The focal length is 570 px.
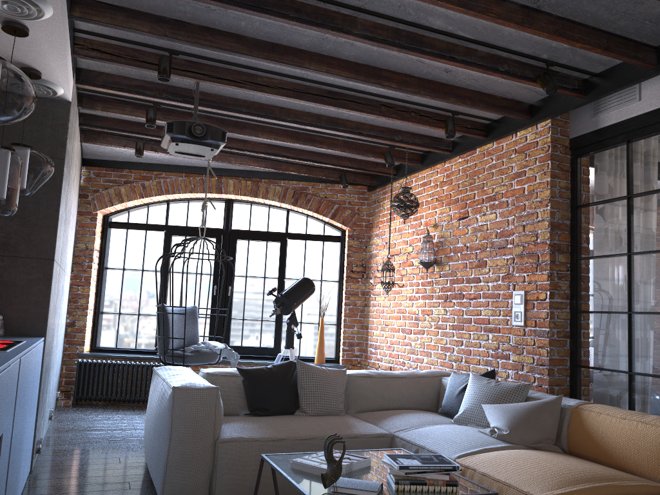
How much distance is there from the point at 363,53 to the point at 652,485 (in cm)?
283

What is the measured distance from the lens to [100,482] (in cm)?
346

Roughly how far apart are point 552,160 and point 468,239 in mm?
1063

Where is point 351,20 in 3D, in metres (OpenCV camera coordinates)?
(0.12, -1.28, 3.16)

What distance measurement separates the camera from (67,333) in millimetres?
6387

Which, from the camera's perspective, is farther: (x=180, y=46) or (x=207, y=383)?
(x=180, y=46)

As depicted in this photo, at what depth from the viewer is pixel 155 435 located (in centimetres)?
325

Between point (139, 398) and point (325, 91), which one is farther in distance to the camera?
point (139, 398)

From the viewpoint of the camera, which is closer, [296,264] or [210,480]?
[210,480]

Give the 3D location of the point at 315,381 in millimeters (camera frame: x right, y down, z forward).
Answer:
(-99, 894, 3910)

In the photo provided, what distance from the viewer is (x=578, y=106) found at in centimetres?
388

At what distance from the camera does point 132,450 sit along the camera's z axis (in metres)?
4.27

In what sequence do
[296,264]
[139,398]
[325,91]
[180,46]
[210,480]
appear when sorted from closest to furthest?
1. [210,480]
2. [180,46]
3. [325,91]
4. [139,398]
5. [296,264]

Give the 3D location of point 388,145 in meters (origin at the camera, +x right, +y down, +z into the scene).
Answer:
(0.56, -1.01, 5.46)

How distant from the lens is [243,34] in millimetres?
3447

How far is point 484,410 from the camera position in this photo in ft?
11.7

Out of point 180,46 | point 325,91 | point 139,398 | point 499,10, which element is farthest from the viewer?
point 139,398

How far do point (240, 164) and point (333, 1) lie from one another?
10.5ft

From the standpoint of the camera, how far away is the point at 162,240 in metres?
43.2

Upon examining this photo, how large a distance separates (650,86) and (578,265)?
4.12ft

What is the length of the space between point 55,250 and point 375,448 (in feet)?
7.92

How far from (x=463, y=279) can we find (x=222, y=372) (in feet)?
7.30

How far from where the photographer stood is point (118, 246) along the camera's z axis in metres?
42.2
